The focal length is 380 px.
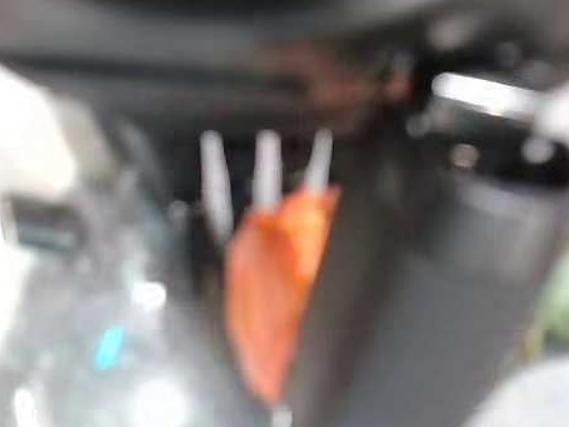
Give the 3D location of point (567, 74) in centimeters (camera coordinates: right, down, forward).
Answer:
(4.0, -1.9, 5.6)

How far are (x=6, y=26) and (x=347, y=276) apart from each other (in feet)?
0.19

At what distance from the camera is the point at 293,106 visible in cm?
6.3

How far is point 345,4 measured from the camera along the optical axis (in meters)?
0.04

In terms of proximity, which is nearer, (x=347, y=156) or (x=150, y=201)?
(x=347, y=156)

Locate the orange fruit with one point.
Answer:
(273,292)

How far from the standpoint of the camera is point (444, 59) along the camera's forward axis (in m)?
0.05

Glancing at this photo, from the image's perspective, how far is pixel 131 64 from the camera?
50 millimetres

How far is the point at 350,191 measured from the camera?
63 mm

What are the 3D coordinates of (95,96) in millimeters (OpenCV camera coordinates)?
(-29, -18, 59)

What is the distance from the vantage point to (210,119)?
69mm

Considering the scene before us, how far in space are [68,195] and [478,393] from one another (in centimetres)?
16.4

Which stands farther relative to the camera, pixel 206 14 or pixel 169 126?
pixel 169 126

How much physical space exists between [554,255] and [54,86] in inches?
2.85

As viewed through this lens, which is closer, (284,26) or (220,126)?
(284,26)

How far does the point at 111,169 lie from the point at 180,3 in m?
0.14

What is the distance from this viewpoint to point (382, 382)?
6.2 centimetres

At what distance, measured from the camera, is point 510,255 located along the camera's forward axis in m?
0.05
